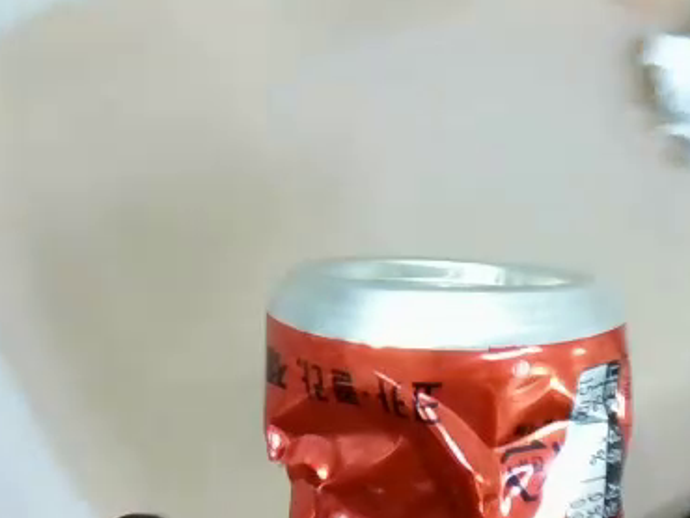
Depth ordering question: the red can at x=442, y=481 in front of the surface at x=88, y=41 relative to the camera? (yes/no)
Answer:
Yes.
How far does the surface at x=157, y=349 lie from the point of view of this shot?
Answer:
Approximately 0.216 m.
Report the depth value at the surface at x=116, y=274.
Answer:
Approximately 0.208 m.
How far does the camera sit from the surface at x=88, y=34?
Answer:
Approximately 0.187 m.
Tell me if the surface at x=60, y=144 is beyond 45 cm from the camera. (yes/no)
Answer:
No.
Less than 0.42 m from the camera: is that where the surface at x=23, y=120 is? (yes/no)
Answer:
Yes.
